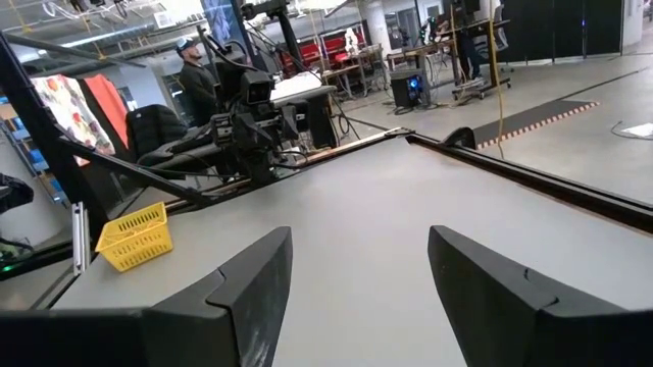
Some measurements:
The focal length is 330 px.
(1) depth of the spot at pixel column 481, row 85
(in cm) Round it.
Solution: It's 428 cm away.
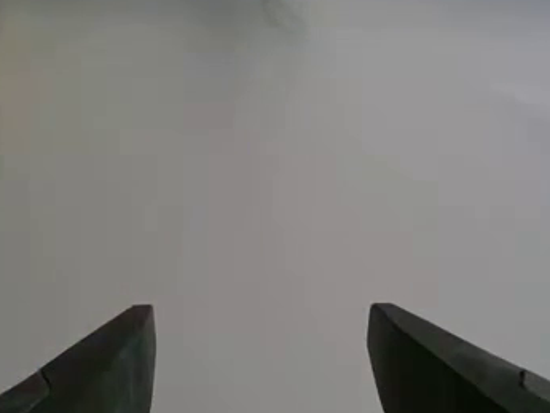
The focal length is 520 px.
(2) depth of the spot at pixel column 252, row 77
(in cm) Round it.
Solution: It's 37 cm away.
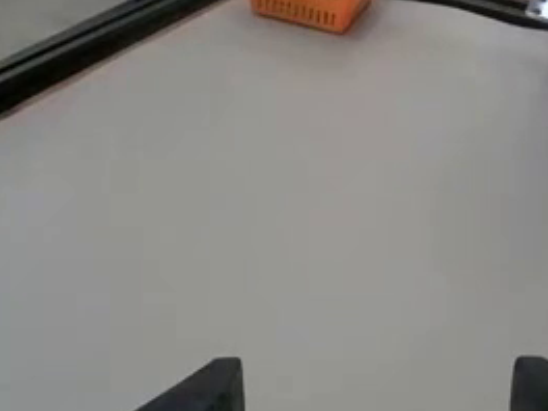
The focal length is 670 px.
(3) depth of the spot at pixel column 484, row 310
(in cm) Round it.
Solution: It's 34 cm away.
